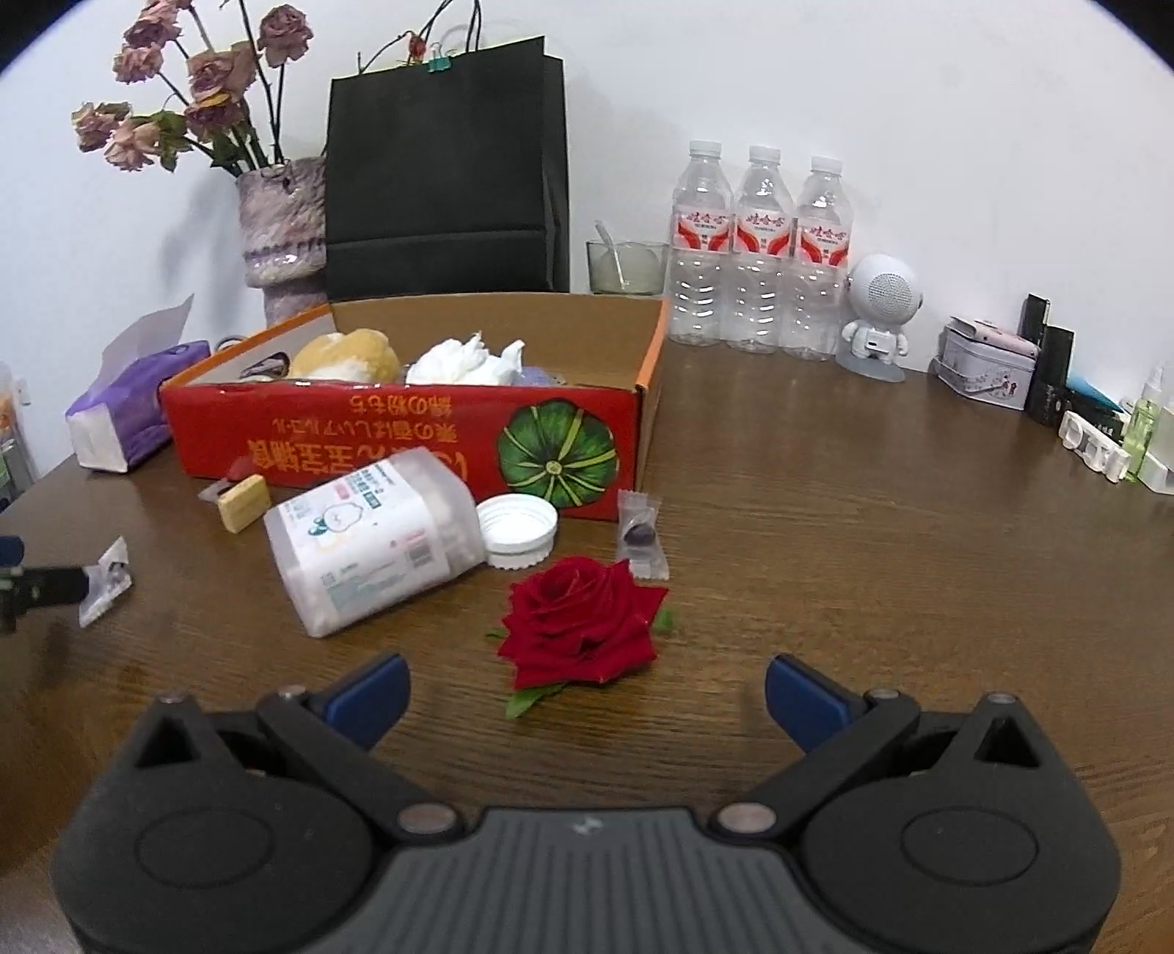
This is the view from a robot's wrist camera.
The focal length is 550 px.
<question>what's the real distance the plastic jar at (x=375, y=539) to the wrapper at (x=640, y=531)
I need it in millimetres.</question>
<answer>121</answer>
<question>need width of the red rose
I need it in millimetres.</question>
<answer>53</answer>
<question>Which is closest to the camera between the plastic jar and the wrapper?</question>
<answer>plastic jar</answer>
<question>Report the depth value at the red rose. I need it in millimetres.</question>
<answer>179</answer>
